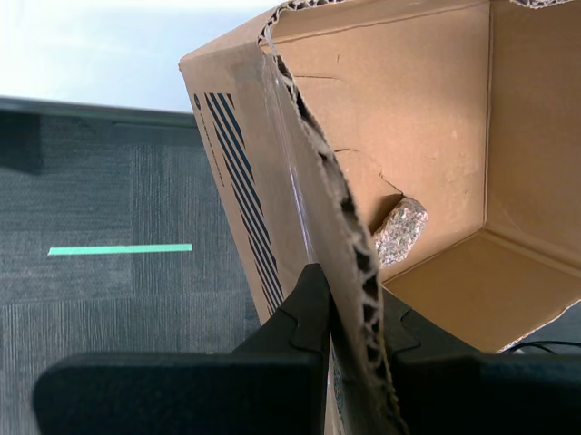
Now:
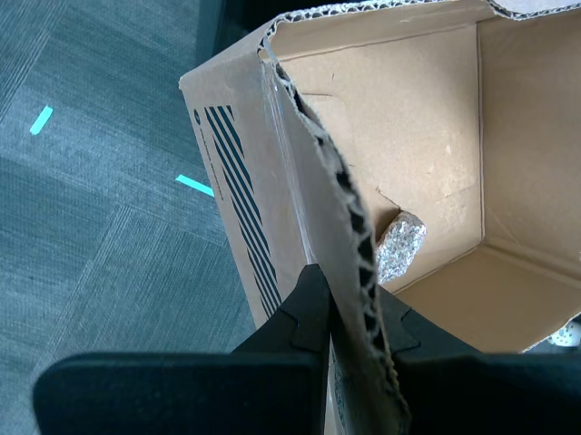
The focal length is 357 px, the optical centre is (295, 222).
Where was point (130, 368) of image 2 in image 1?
on the gripper
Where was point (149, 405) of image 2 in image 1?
on the gripper
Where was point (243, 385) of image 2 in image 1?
on the gripper
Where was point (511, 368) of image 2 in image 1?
on the gripper
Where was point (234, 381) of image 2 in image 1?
on the gripper
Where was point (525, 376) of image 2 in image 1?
on the gripper
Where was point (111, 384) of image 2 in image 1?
on the gripper
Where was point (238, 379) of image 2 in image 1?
on the gripper
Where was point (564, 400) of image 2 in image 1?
on the gripper
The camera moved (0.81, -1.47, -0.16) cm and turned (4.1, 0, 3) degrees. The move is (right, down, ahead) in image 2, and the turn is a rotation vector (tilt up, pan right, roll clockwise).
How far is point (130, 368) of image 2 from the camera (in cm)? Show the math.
Same point in image 1: it moves with the camera, so can't triangulate
Depth ≈ 3.3 cm
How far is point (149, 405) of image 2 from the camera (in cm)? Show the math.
Same point in image 1: it moves with the camera, so can't triangulate
Depth ≈ 3.5 cm
